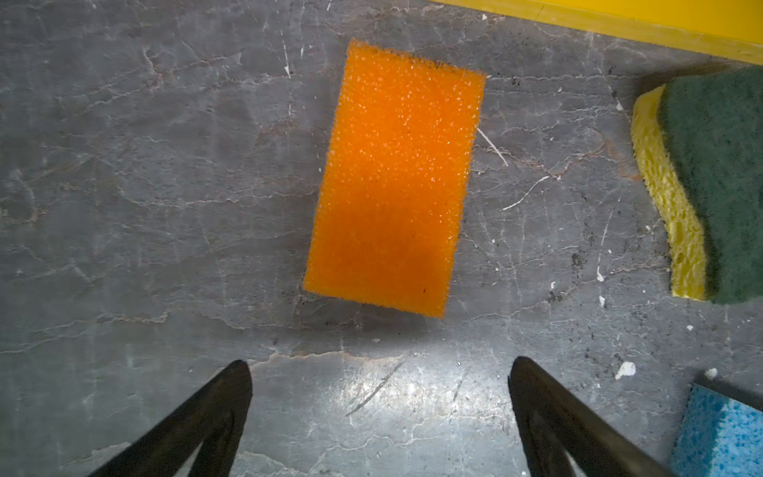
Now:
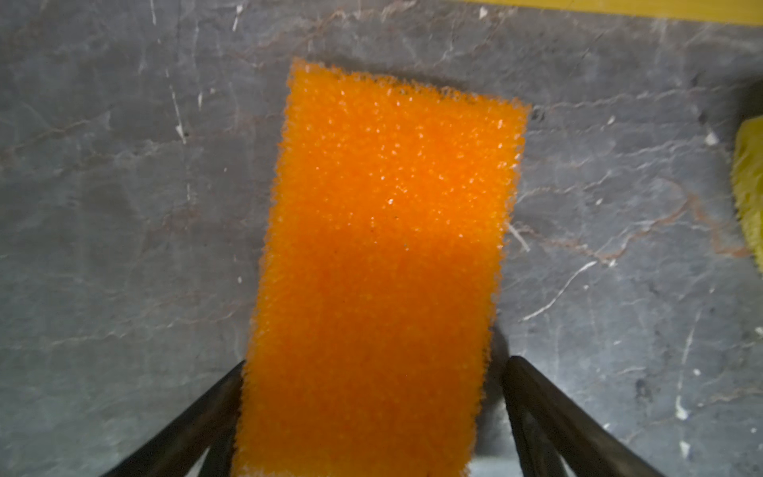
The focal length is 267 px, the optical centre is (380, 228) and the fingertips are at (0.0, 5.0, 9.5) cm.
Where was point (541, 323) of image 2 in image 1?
[514, 213]
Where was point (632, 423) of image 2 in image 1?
[569, 281]
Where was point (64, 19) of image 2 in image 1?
out of view
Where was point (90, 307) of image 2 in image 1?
[215, 180]
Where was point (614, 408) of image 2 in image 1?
[558, 271]
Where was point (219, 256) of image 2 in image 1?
[307, 153]
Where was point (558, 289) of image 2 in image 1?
[525, 192]
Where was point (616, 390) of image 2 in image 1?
[560, 260]
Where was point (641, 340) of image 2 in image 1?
[576, 228]
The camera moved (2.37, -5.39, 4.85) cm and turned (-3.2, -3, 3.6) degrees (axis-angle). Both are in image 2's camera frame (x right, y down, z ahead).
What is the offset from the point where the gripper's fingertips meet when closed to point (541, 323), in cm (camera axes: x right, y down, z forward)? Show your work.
In image 1: (514, 213)
Lens distortion: small
With the camera's turn undone = (514, 213) rotated by (3.2, 3, -3.6) degrees = (531, 188)
Shift in y = 188 - 323 = -135 px
Pixels from centre = 188 - 228 = -40 px
Depth = (focal length * move down - pixels from centre * move ahead) / shift = (267 * (-5.39) - (-40) * 4.85) / (-135) = (-1439.13 - (-194)) / (-135) = -1245.13 / (-135) = 9.2 cm
Right of the camera: about 5.6 cm
Down from the camera: about 3.1 cm
From the fingertips = (right, down, depth) - fingertips = (5.6, 3.1, 9.2) - (0.0, 5.0, 9.5) = (5.6, -1.9, -0.3) cm
Would closing now pinch that exact spot? no
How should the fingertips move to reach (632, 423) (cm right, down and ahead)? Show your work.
In image 1: (569, 281)
Lens distortion: small
With the camera's turn undone = (569, 281) rotated by (3.2, 3, -3.6) degrees = (592, 255)
Shift in y = 255 - 423 = -168 px
Pixels from centre = 255 - 228 = 27 px
Depth = (focal length * move down - pixels from centre * move ahead) / shift = (267 * (-5.39) - 27 * 4.85) / (-168) = (-1439.13 - 130.95) / (-168) = -1570.08 / (-168) = 9.3 cm
Right of the camera: about 8.8 cm
Down from the camera: about 6.4 cm
From the fingertips = (right, down, depth) - fingertips = (8.8, 6.4, 9.3) - (0.0, 5.0, 9.5) = (8.8, 1.4, -0.2) cm
Would closing now pinch that exact spot? no
